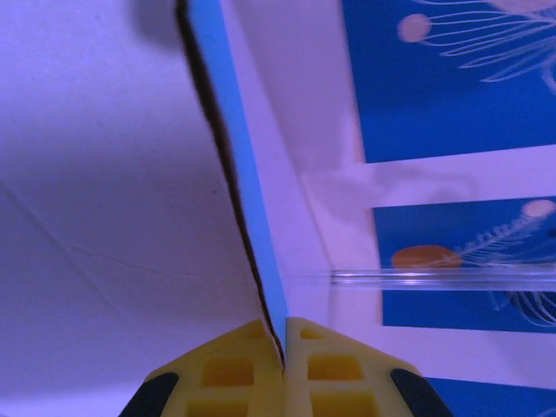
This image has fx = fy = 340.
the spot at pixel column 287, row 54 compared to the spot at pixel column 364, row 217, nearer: the spot at pixel column 287, row 54
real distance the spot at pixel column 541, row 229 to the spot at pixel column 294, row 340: 80.4 centimeters
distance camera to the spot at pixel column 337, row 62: 48.9 centimeters
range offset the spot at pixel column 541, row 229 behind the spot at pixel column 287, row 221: 10.2 centimeters
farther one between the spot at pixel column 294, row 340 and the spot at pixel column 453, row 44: the spot at pixel column 453, row 44
